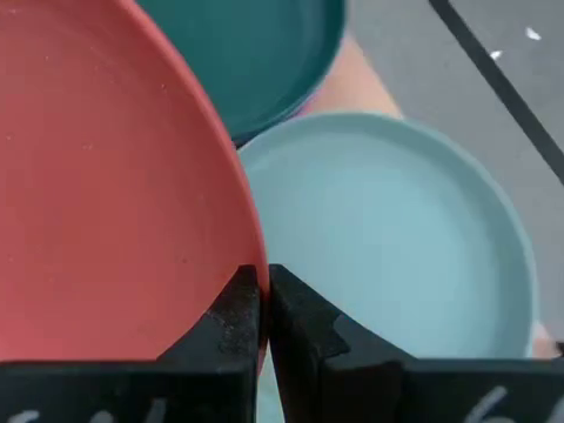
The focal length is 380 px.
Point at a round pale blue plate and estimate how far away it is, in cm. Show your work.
Position in the image: (391, 227)
Edges: (263, 134), (532, 320)
Apparent size = sqrt((532 - 263)^2 + (320 - 134)^2) = 327 px
True size ≈ 18.2 cm
Depth = focal length * true size / apparent size = 380 * 18.2 / 327 = 21.1 cm
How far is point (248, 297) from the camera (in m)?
0.082
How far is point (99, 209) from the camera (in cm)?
13.3
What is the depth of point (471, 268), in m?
0.220
